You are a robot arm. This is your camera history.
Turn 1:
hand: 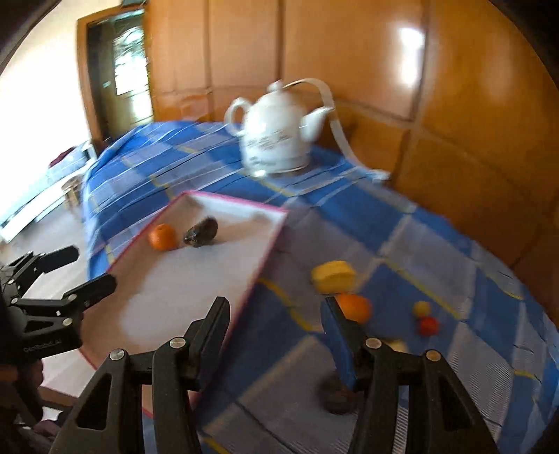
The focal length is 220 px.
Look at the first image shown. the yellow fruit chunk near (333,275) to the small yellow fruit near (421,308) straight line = 13 cm
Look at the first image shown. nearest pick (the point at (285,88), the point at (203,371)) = The point at (203,371)
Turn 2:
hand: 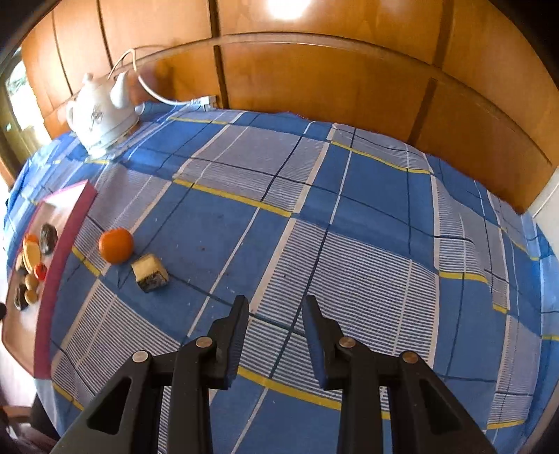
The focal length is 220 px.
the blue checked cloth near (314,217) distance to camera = 22 cm
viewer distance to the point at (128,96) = 28 cm
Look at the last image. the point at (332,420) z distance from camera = 12 cm
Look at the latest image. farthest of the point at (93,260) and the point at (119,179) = The point at (119,179)
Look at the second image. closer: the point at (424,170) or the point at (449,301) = The point at (449,301)
